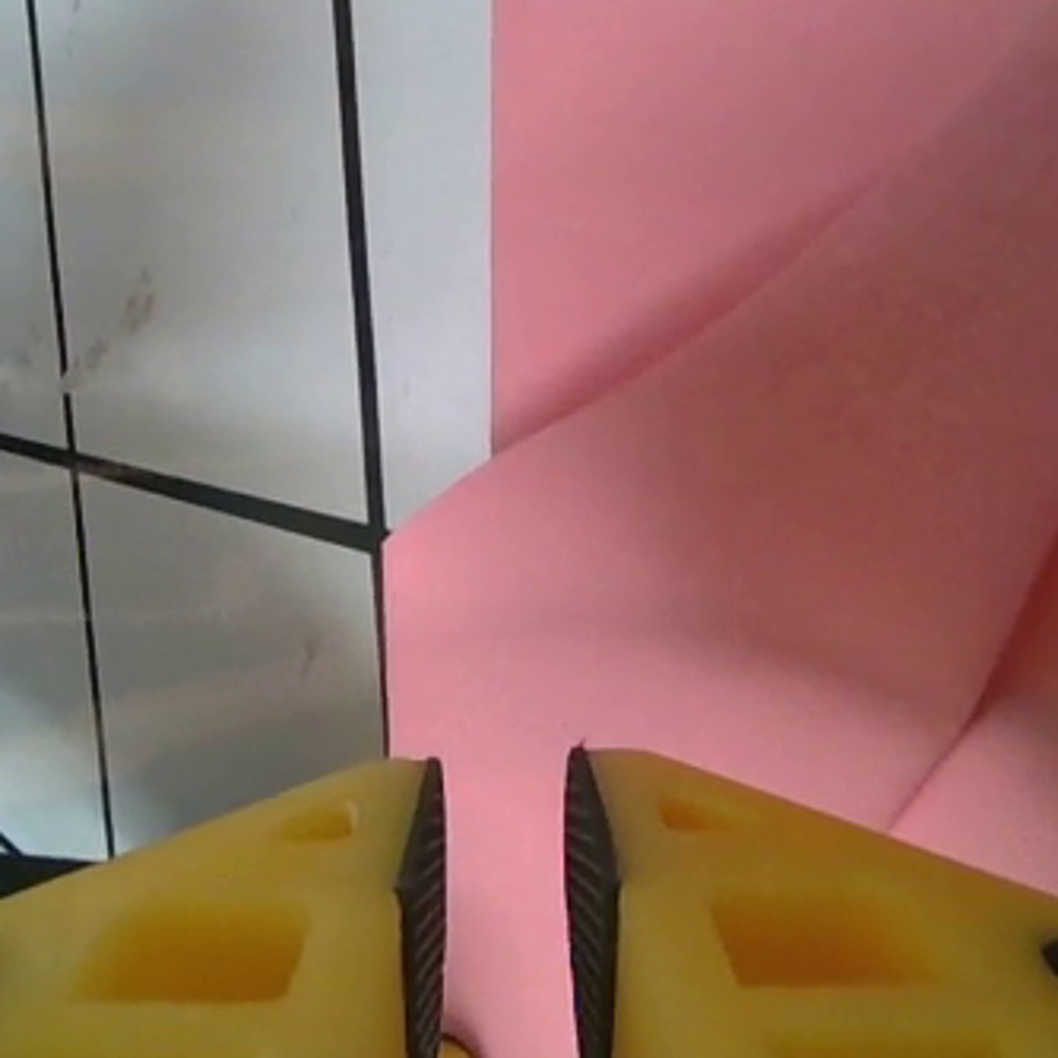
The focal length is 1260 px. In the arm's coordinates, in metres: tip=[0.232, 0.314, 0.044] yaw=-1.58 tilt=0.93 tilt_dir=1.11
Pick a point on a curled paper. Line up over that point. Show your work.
Curled paper: at (961, 533)
Spot straight below the gripper: (787, 703)
Gap right in the picture ≈ 0.017 m
Gap up in the picture ≈ 0.019 m
Picture right, in the arm's axes = (cos(yaw), sin(yaw)) = (cos(-1.58), sin(-1.58)) = (-0.009, -1.000)
Picture up, in the arm's axes = (-sin(yaw), cos(yaw)) = (1.000, -0.009)
Move = gap right * picture right + gap up * picture up = 0.017 * (-0.009, -1.000) + 0.019 * (1.000, -0.009) = (0.019, -0.017) m
Target = tip + move = (0.232, 0.314) + (0.019, -0.017) = (0.251, 0.297) m
Length of the move = sqrt(0.019^2 + (-0.017)^2) = 0.025 m
Lined up to begin with (within 0.02 m)? 0.025 >= 0.02, so no
